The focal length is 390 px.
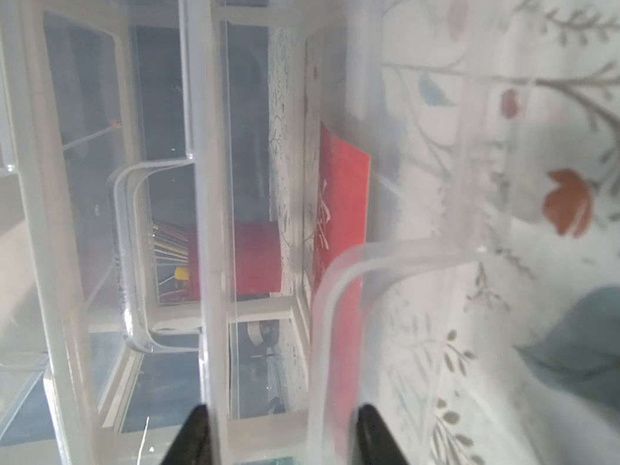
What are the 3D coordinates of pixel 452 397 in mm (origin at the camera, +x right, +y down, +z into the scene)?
(40, 43, 118)

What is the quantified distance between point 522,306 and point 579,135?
0.113ft

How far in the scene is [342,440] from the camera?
0.356 ft

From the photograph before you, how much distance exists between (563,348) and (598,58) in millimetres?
48

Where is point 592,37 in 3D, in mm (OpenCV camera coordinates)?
(47, -30, 66)

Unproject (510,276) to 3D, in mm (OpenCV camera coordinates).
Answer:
(44, 9, 90)

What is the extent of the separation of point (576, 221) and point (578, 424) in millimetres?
34

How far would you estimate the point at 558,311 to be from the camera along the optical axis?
78 millimetres

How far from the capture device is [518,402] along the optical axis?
3.59 inches

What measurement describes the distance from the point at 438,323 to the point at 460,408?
21 mm

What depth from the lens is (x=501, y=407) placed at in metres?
0.10

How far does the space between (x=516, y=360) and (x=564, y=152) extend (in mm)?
43

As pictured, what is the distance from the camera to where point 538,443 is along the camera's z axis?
0.09m

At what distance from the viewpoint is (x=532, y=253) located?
0.08 meters

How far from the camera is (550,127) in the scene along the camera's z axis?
0.08m

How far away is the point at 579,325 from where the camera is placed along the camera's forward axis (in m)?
0.07

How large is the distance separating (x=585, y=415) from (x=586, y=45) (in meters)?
0.06

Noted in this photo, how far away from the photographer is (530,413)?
8.8cm
